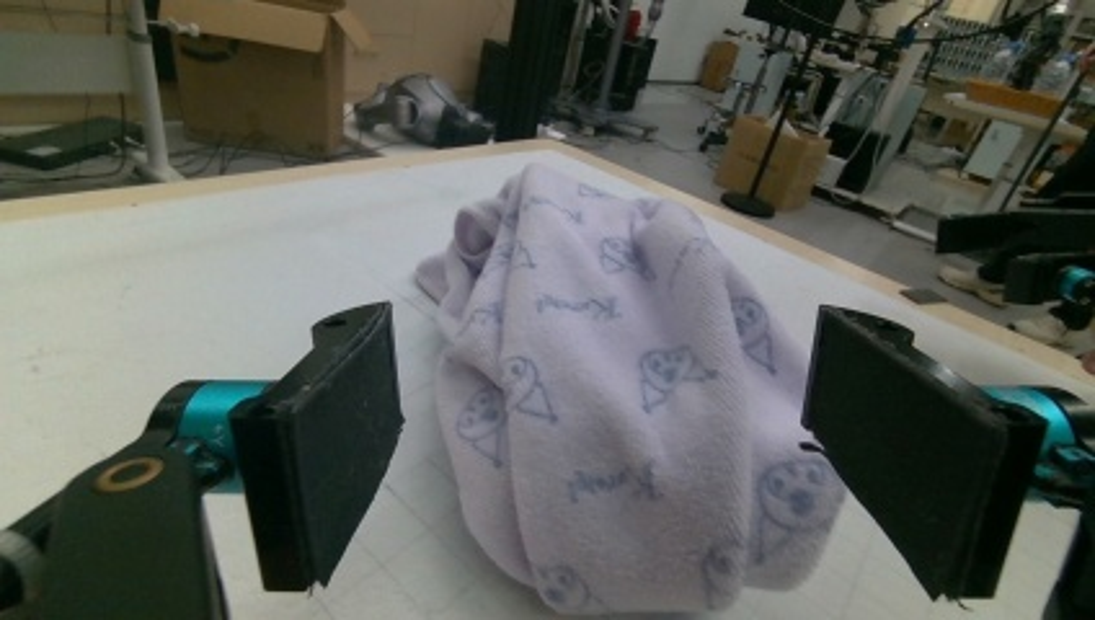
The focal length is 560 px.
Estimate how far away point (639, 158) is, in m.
3.119
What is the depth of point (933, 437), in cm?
7.1
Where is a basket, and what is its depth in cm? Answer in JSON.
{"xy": [990, 94], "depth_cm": 248.6}
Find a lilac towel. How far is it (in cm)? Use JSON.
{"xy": [649, 497], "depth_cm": 14.2}
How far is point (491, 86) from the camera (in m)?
3.064
